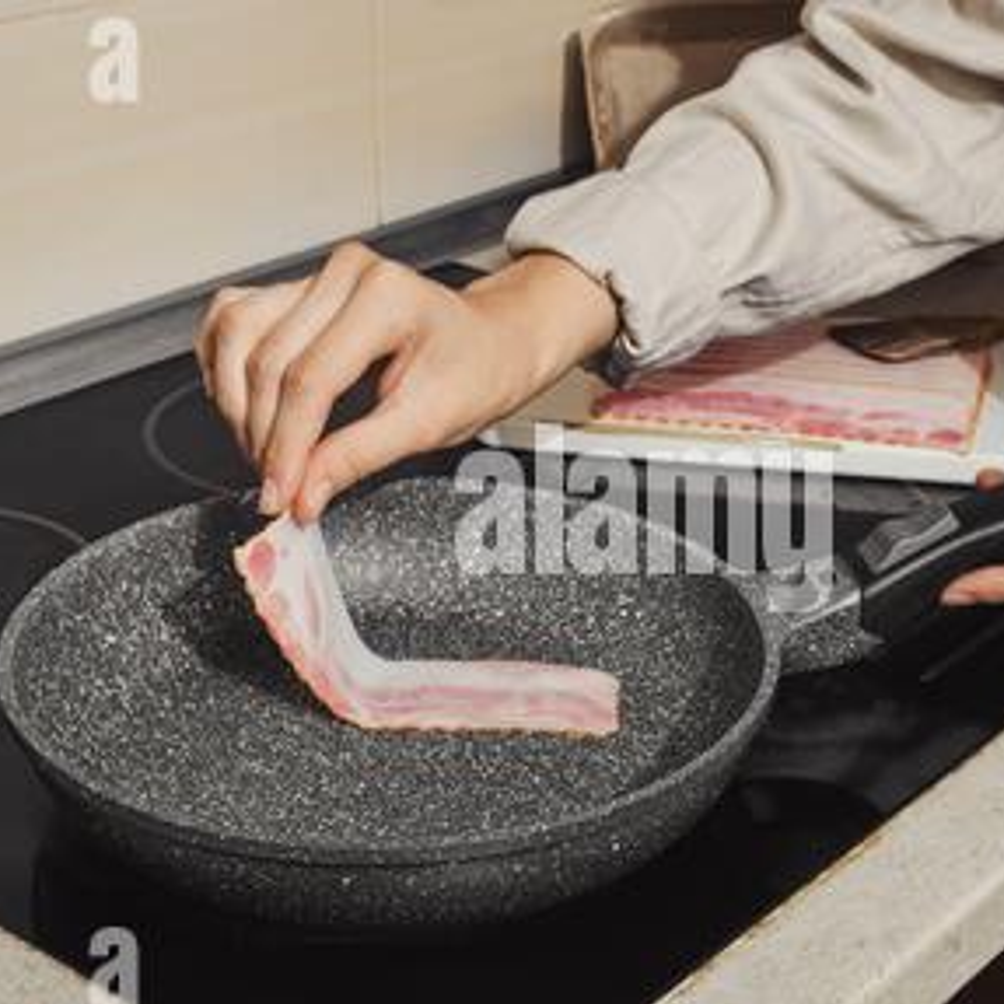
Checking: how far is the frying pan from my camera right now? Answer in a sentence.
That's 109 cm.
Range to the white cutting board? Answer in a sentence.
I'd estimate 134 cm.
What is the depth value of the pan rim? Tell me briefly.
Close to 97 cm.
